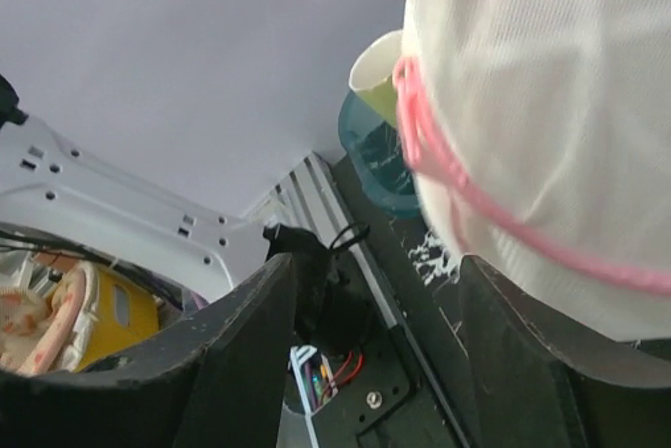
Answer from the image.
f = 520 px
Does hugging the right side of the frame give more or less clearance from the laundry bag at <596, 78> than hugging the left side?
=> Less.
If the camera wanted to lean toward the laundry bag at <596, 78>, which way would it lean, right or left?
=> Right.
